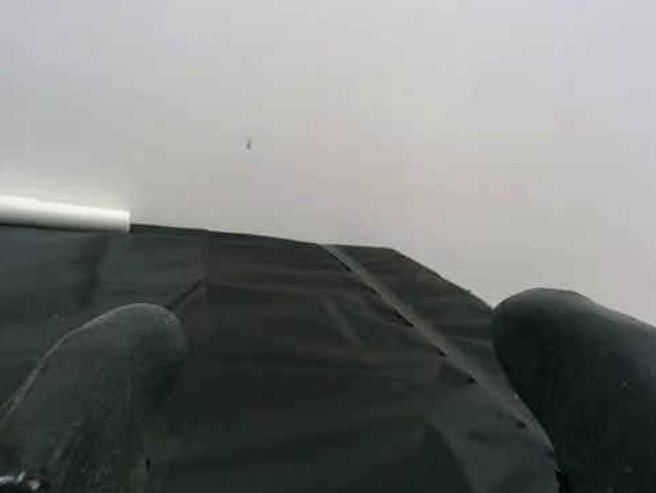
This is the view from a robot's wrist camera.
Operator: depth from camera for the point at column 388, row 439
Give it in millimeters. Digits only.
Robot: 278
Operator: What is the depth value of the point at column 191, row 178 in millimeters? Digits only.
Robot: 614
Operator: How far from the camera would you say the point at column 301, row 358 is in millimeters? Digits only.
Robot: 347
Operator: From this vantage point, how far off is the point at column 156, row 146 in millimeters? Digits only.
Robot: 591
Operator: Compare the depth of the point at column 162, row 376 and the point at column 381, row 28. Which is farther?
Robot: point at column 381, row 28
